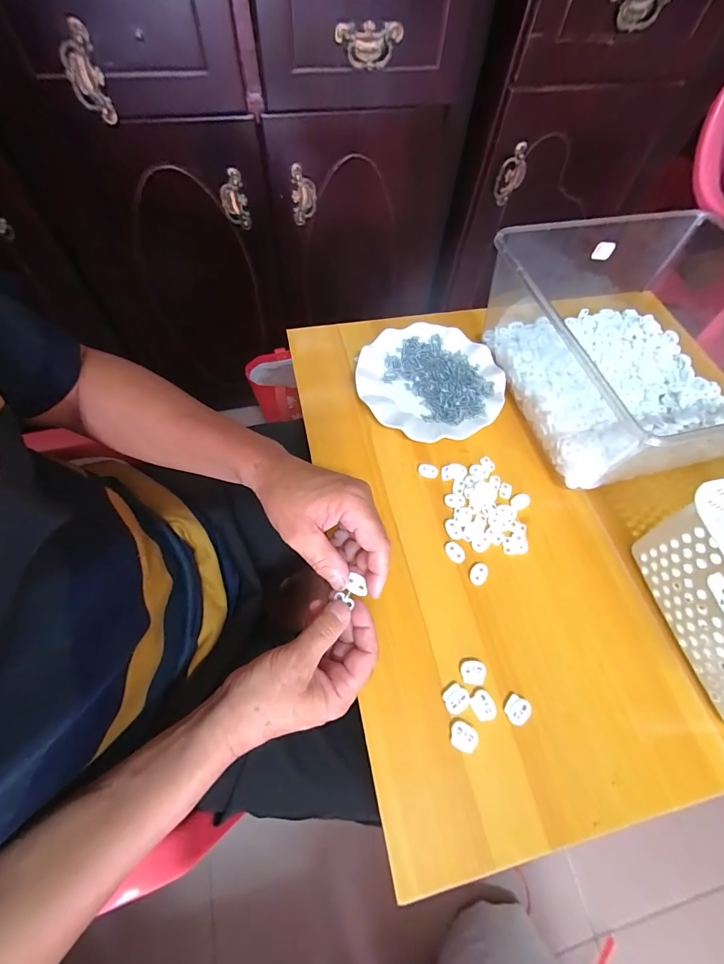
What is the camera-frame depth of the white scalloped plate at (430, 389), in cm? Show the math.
Edge pixels: (354, 380), (506, 380)
Real size parallel to the image plane ≈ 19.5 cm
Apparent size = 506 - 354 = 152 px
Focal length ≈ 390 px
Depth = focal length × real size / apparent size = 390 × 19.5 / 152 = 50.0 cm
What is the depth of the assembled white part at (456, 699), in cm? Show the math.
Edge pixels: (456, 682), (456, 715)
Real size parallel to the image plane ≈ 2.9 cm
Apparent size = 715 - 682 = 33 px
Depth = focal length × real size / apparent size = 390 × 2.9 / 33 = 34.3 cm
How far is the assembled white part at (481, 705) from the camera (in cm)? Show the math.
Edge pixels: (475, 690), (493, 720)
Real size parallel to the image plane ≈ 3.0 cm
Apparent size = √((493 - 475)² + (720 - 690)²) = 35 px
Depth = focal length × real size / apparent size = 390 × 3.0 / 35 = 33.4 cm
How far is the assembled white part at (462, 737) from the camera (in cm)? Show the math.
Edge pixels: (464, 721), (464, 753)
Real size parallel to the image plane ≈ 2.7 cm
Apparent size = 753 - 721 = 32 px
Depth = focal length × real size / apparent size = 390 × 2.7 / 32 = 32.9 cm
